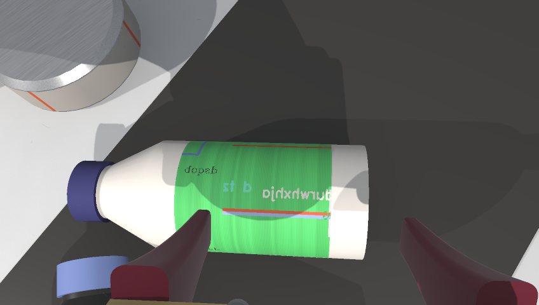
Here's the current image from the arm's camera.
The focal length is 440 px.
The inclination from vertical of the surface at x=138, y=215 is 48 degrees.
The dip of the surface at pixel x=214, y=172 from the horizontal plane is 8 degrees.
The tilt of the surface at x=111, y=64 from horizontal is 90 degrees.
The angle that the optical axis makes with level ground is 70 degrees.
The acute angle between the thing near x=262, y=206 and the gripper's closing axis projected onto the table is 1 degree.
